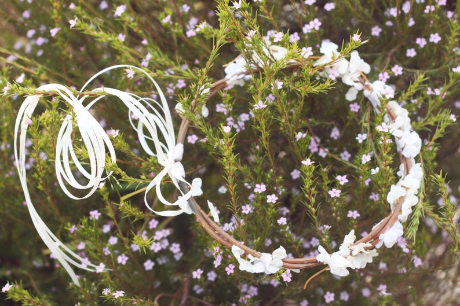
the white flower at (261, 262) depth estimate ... 53.0cm
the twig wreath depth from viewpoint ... 53.8cm
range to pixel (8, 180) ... 68.3cm
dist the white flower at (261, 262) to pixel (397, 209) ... 12.0cm
